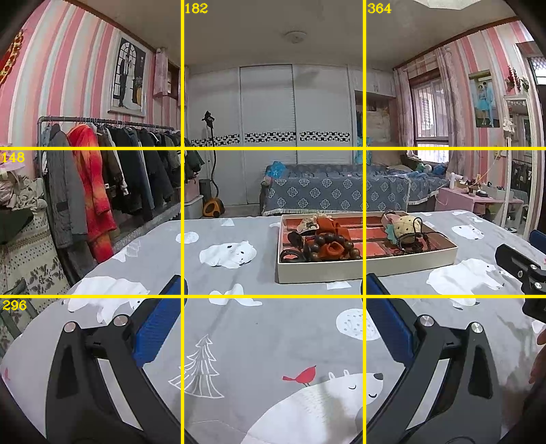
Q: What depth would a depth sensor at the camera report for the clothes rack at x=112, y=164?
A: About 106.2cm
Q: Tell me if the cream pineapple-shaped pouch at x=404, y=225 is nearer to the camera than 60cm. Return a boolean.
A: True
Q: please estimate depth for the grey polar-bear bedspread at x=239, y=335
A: About 20.4cm
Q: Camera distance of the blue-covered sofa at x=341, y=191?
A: About 164.8cm
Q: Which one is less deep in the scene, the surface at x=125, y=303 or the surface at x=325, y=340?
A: The surface at x=325, y=340
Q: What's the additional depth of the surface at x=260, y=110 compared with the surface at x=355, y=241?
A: About 287.5cm
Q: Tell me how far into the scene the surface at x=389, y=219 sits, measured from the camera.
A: About 42.9cm
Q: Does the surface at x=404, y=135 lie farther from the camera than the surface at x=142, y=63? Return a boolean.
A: True
